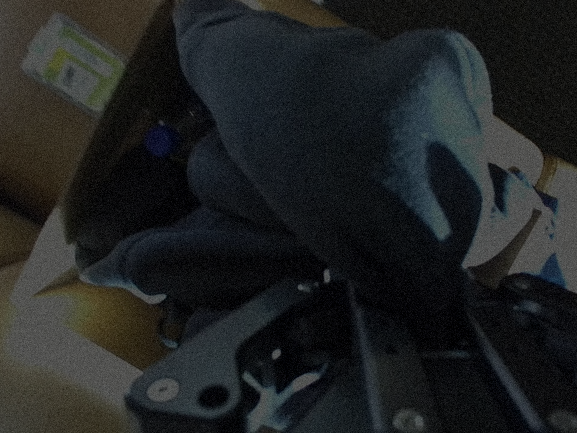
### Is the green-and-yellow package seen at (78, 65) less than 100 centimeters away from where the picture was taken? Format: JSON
{"result": true}

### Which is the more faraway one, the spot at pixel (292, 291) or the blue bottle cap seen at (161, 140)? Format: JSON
{"result": "blue bottle cap seen at (161, 140)"}

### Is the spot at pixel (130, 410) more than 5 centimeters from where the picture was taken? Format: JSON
{"result": true}

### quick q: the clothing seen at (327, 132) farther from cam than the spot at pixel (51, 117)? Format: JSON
{"result": false}

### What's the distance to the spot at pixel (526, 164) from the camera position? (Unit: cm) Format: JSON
{"result_cm": 69.9}

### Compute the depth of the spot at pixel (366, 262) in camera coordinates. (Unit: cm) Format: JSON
{"result_cm": 11.3}

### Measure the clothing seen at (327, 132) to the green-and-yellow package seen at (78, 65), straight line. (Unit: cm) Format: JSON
{"result_cm": 62.1}

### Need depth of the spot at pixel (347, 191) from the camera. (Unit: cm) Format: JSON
{"result_cm": 11.0}

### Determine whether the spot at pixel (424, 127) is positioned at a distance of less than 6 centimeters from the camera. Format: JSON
{"result": false}

